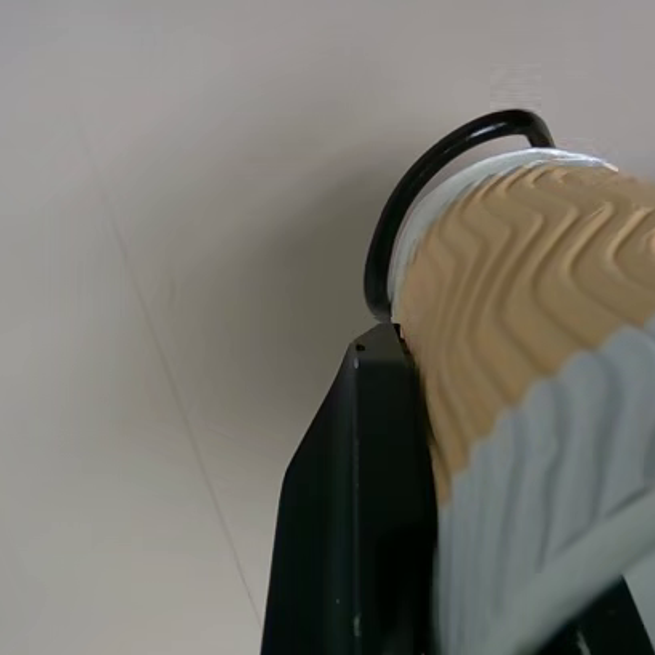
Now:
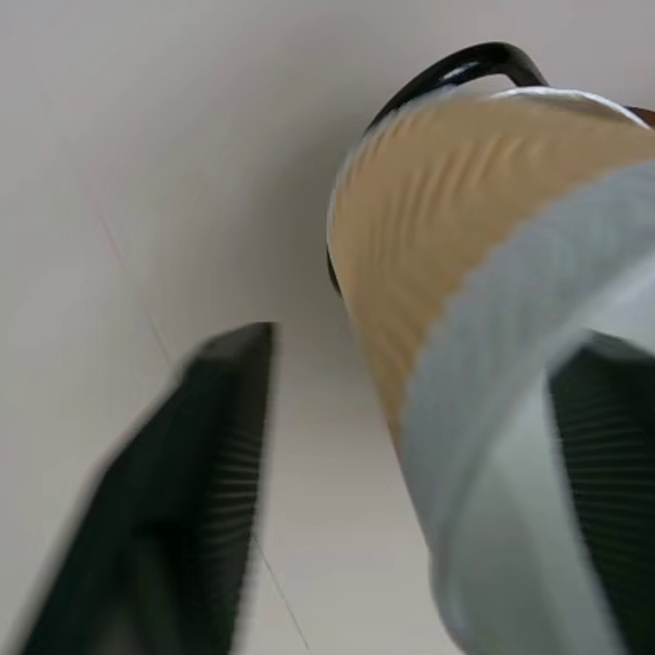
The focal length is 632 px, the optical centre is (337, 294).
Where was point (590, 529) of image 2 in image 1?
on the gripper
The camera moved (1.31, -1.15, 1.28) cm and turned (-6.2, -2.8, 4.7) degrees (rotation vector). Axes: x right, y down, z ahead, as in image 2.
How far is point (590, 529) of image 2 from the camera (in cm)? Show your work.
In image 1: it moves with the camera, so can't triangulate
Depth ~ 8.3 cm
